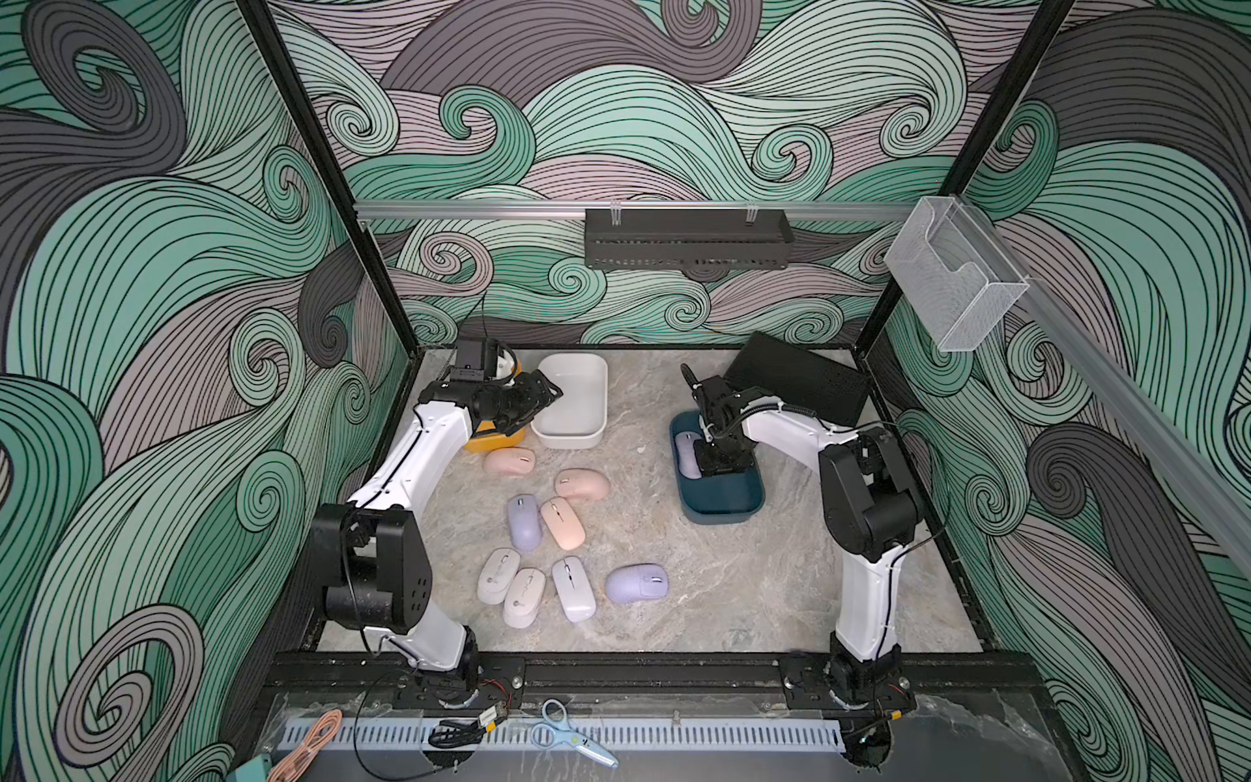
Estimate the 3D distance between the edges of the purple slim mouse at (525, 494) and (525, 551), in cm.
10.6
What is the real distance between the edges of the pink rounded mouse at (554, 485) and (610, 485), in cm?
11.6
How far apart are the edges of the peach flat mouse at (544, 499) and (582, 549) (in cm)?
12.0
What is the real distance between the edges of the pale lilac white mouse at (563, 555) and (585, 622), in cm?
11.6
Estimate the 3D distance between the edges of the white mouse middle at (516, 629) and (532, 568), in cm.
9.8
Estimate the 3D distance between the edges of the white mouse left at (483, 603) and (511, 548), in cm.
9.9
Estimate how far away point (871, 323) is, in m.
1.214
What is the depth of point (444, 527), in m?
0.928
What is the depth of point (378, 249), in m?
1.060
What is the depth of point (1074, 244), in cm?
70.2
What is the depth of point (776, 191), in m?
0.960
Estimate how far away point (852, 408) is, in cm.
104.2
